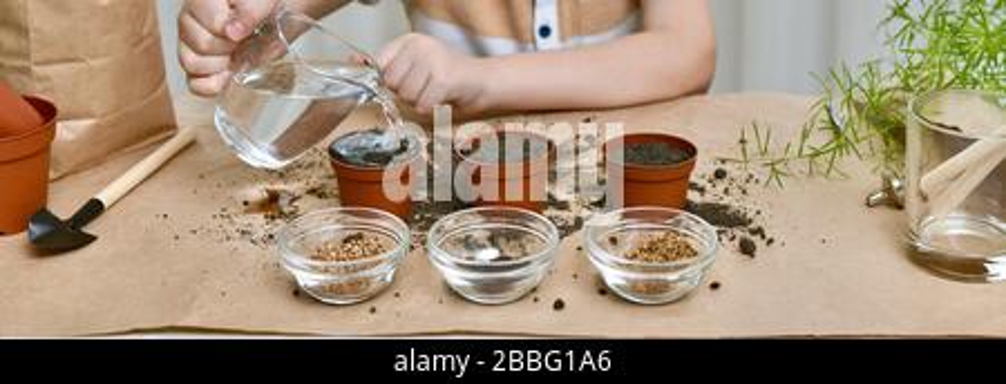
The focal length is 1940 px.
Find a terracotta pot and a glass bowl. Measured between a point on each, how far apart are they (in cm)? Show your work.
Terracotta pot: pixel (506, 177), depth ≈ 141.4 cm
Glass bowl: pixel (492, 253), depth ≈ 137.4 cm
Difference across the image ≈ 5.5 cm
Depth difference = 141.4 - 137.4 = 4.0 cm
Straight-line distance = √(difference across the image² + depth difference²) = √(5.5² + 4.0²) = 6.8 cm
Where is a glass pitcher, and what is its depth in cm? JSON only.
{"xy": [293, 90], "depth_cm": 143.9}
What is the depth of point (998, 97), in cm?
136.8
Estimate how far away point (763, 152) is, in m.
1.57
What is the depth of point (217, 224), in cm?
145.1
